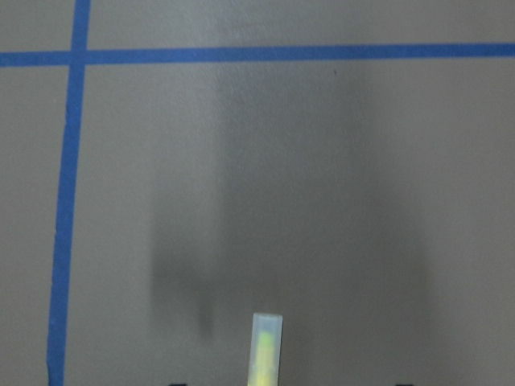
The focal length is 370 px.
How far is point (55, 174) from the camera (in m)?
0.219
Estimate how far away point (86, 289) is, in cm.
20.8
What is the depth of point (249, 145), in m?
0.223
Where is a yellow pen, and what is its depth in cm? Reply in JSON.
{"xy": [265, 351], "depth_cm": 19.6}
